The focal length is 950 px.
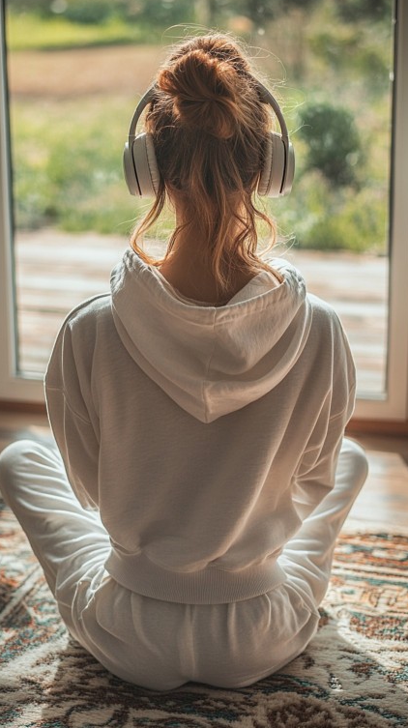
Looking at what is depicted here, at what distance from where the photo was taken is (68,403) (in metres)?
1.46

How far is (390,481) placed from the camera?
2396mm

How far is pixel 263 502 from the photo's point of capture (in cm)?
148

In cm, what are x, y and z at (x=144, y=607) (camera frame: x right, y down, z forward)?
(-9, 38, 147)

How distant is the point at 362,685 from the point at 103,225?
252cm

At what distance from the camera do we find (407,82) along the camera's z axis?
2425 mm

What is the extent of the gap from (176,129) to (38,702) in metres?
0.90

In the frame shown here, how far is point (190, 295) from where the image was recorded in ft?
4.43

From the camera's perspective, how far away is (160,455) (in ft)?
4.62

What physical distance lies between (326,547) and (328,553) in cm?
1

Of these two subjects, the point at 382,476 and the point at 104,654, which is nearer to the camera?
the point at 104,654

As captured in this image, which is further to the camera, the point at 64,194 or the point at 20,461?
the point at 64,194

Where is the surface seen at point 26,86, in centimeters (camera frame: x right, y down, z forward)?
(-66, -103, 350)

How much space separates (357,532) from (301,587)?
0.59 meters

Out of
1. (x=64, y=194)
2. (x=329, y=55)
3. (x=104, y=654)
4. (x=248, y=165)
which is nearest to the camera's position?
(x=248, y=165)

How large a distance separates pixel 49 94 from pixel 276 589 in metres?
2.56

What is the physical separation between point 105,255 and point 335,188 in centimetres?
124

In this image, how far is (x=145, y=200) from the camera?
331 cm

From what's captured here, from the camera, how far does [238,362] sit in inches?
51.9

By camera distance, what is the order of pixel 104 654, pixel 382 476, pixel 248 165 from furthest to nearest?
1. pixel 382 476
2. pixel 104 654
3. pixel 248 165

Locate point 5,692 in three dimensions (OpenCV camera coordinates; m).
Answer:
(-0.32, 0.53, 1.51)

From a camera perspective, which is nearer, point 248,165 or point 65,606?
point 248,165

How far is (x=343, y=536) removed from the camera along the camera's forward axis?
83.2 inches
